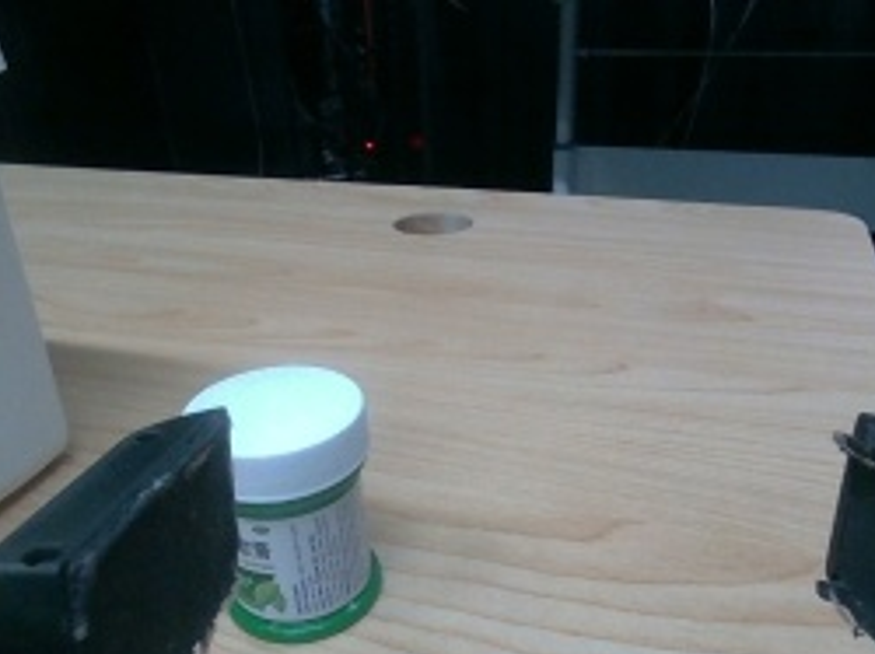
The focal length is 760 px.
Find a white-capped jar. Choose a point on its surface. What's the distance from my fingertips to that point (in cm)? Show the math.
Where the fingertips would meet: at (517, 463), depth ~ 11.2 cm
White-capped jar: at (306, 589), depth ~ 17.5 cm
Forward = object depth - fingertip depth = 17.5 - 11.2 = 6.3 cm
Right of the fingertips ~ -4.4 cm
Down from the fingertips ~ 3.3 cm
Distance = sqrt(forward**2 + right**2 + down**2) = sqrt(6.3**2 + (-4.4)**2 + 3.3**2) = 8.4 cm
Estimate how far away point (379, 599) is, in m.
0.192
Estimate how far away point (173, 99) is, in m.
1.775
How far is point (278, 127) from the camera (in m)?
1.790
